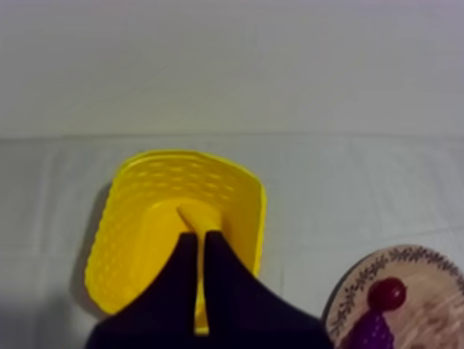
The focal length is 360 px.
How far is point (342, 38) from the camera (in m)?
0.472
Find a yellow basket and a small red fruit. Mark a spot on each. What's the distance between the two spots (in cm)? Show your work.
Yellow basket: at (166, 179), depth ≈ 50.0 cm
Small red fruit: at (388, 290), depth ≈ 45.0 cm
Gap across the image ≈ 36.1 cm
Depth gap = 50.0 - 45.0 = 5.0 cm
Straight-line distance = sqrt(gap across the image^2 + depth gap^2) = sqrt(36.1^2 + 5.0^2) = 36.4 cm
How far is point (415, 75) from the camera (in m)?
0.522
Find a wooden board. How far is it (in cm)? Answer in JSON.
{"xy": [436, 321], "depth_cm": 44.7}
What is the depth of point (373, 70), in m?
0.518
